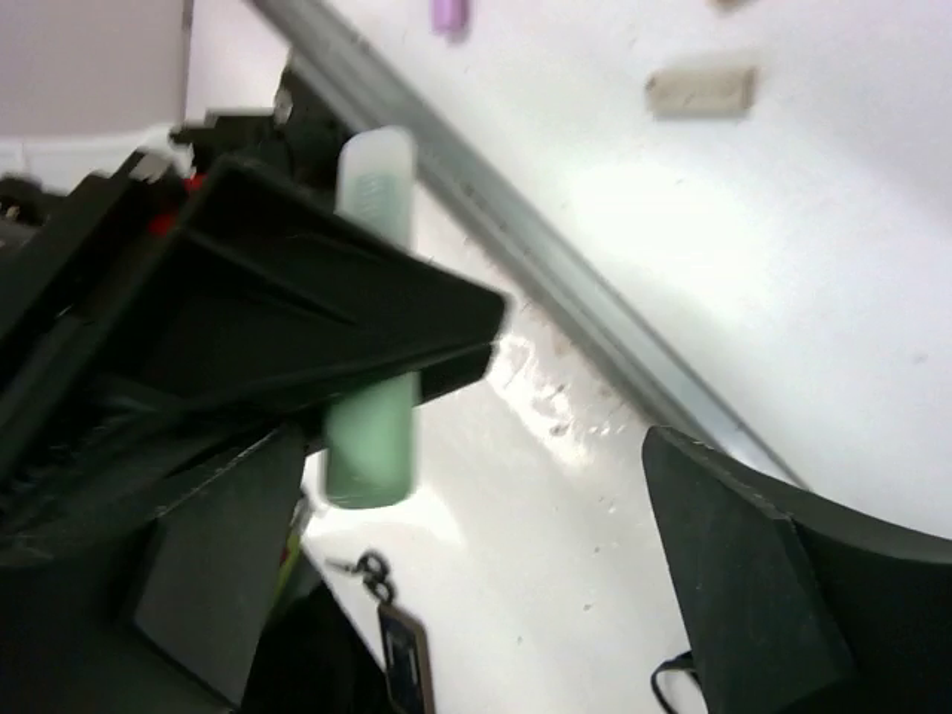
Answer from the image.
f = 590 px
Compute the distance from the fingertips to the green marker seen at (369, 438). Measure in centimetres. Approx. 2.6 cm.
